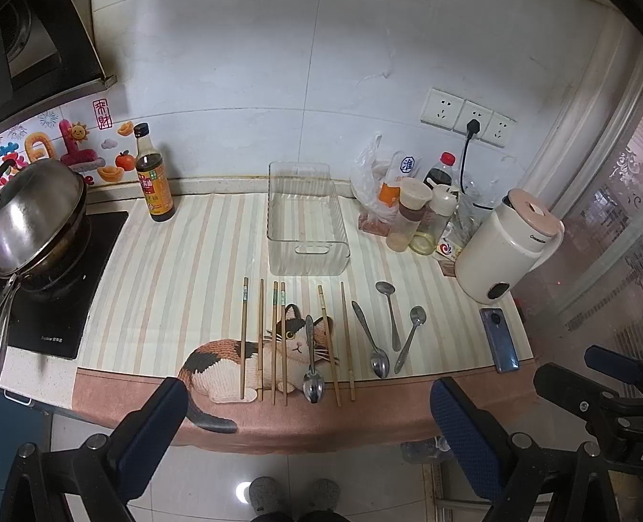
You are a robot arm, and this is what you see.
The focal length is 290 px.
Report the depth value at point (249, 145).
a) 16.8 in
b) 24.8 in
b
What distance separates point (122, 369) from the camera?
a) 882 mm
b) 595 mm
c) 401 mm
c
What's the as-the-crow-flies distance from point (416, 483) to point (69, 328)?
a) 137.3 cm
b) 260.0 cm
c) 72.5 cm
a
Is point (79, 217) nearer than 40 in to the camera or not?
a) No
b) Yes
b
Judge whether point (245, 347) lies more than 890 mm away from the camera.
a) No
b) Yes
a
